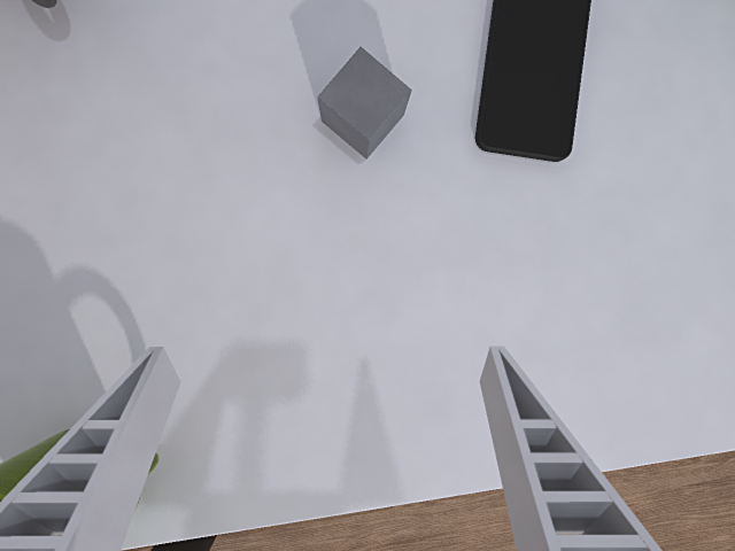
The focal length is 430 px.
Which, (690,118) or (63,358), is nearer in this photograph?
(63,358)

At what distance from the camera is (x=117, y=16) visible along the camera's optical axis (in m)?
0.300

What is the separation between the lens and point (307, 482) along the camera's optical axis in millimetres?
302

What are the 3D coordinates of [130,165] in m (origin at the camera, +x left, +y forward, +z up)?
(0.166, 0.299, 0.077)

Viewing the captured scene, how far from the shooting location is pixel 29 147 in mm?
296

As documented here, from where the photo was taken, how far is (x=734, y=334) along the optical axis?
0.316 metres

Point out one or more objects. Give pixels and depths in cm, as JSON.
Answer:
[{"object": "phone", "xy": [532, 78], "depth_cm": 30.3}, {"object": "block", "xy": [363, 102], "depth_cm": 26.4}]

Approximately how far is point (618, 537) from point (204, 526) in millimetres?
304

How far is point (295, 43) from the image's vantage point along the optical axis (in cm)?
30.5

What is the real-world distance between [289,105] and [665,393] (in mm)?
344

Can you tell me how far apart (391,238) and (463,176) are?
69 millimetres

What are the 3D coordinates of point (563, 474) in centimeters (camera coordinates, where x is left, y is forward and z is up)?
(-4.0, 8.8, -4.1)

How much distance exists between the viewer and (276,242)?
0.303 meters

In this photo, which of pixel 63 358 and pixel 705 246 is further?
pixel 705 246

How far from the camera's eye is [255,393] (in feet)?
0.988

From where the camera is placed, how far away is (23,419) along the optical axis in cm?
29.4

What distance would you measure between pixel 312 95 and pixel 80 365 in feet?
0.816
